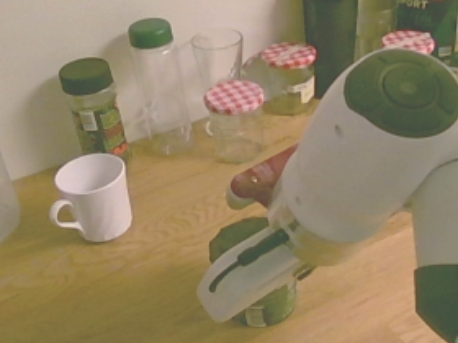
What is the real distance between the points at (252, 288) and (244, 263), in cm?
3.1
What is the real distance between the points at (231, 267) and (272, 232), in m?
0.05
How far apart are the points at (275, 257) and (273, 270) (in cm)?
1.1
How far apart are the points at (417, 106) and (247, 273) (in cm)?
19.1
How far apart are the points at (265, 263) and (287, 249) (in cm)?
2.3
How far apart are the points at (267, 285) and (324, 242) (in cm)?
8.1
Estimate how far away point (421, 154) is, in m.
0.39
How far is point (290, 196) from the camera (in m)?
0.47
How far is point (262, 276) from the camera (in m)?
0.50
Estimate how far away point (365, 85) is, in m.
0.39
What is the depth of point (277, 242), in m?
0.49
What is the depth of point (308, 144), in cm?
43.6
